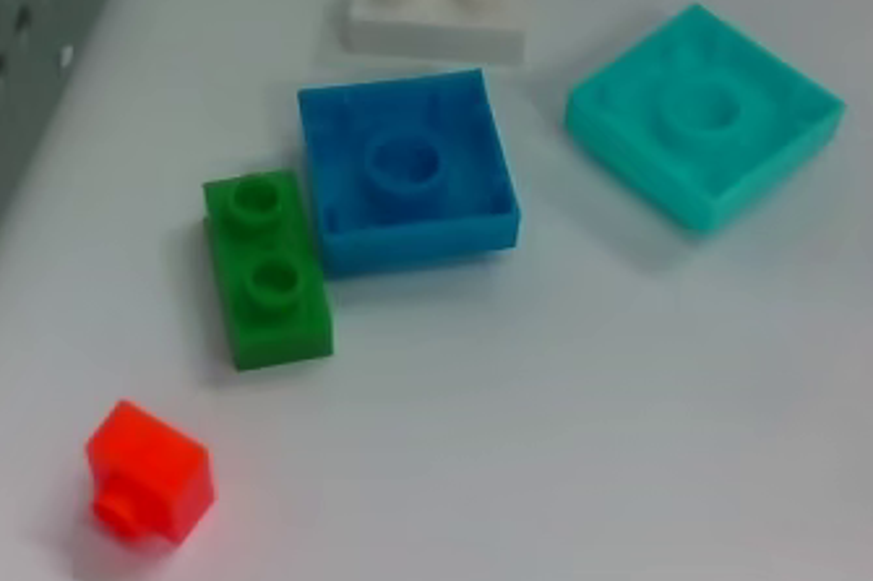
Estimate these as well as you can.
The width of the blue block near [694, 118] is 3.2 centimeters.
